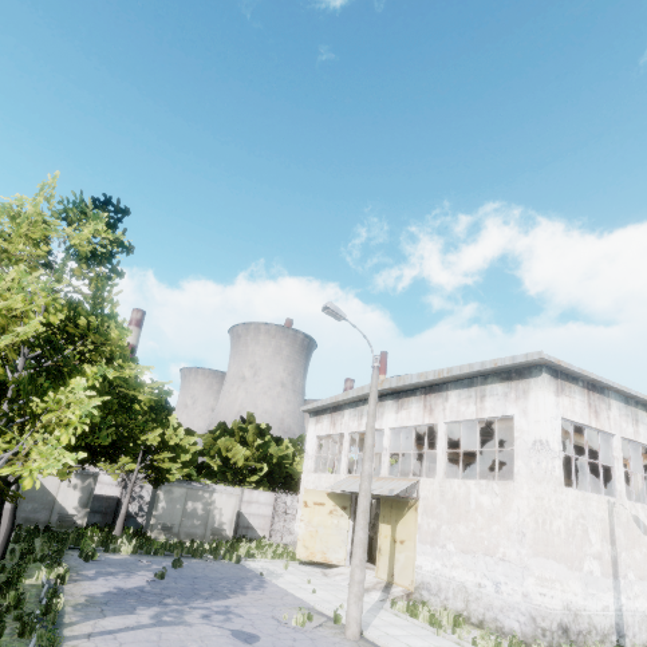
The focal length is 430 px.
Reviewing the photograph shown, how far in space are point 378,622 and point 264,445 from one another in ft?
62.1

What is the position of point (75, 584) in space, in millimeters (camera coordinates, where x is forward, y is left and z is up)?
(13245, 8287, -8779)

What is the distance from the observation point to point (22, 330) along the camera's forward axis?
7.98m

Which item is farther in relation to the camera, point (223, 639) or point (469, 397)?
point (469, 397)

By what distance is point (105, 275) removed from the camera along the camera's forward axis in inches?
405

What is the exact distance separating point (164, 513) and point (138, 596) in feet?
44.3

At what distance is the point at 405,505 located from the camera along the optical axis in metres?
20.6

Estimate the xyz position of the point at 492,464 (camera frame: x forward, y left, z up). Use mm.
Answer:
(35772, -14093, -12030)

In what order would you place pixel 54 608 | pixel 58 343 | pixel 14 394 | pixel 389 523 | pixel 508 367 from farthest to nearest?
pixel 389 523 → pixel 508 367 → pixel 54 608 → pixel 58 343 → pixel 14 394

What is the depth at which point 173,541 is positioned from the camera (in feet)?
76.3

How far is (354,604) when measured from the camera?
1233 centimetres

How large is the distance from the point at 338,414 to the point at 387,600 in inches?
487

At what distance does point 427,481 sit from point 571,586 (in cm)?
675

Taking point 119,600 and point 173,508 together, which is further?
point 173,508

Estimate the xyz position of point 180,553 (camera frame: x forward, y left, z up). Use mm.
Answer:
(20933, 7445, -12033)

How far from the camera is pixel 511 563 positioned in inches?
603

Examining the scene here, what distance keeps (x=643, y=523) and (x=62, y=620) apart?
21.2 m

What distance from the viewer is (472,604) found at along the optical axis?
1600 cm

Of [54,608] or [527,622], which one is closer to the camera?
[54,608]

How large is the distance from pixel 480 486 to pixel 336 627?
807 centimetres

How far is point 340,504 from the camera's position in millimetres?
24351

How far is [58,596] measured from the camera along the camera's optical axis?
11.2 metres

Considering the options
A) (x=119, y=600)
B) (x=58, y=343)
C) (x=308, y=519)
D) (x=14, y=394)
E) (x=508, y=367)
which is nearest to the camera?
(x=14, y=394)
